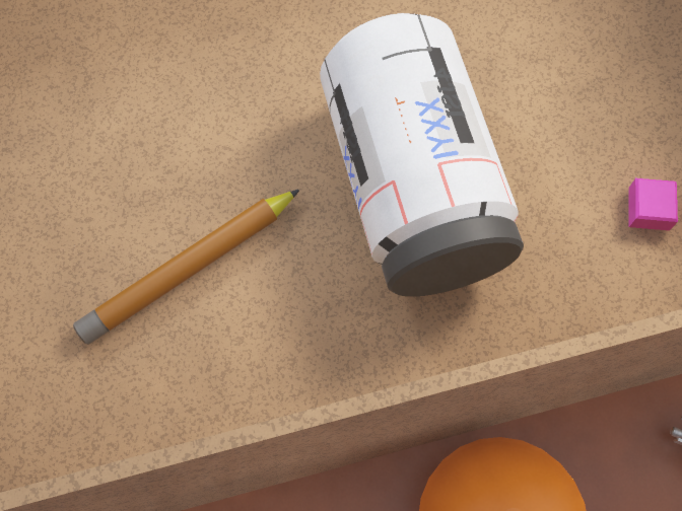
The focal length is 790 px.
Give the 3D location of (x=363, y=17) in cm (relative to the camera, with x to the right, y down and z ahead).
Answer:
(1.5, -15.4, 50.9)

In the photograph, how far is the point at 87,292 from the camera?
45.4 centimetres

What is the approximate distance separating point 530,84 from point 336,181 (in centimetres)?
13.6

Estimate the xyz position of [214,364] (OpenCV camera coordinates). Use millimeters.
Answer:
(-70, 61, 437)

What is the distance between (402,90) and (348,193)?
0.286ft

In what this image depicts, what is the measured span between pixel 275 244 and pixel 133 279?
85 mm

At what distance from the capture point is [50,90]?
50.1 centimetres

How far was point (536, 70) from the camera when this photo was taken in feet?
1.608

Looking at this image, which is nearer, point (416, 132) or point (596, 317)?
point (416, 132)

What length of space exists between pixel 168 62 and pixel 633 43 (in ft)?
0.965

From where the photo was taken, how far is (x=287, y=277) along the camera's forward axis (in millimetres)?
452

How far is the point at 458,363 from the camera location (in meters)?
0.431

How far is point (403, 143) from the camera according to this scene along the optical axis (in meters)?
0.391

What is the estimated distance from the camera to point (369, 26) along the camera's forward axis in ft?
1.359

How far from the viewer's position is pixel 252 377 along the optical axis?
0.434 metres
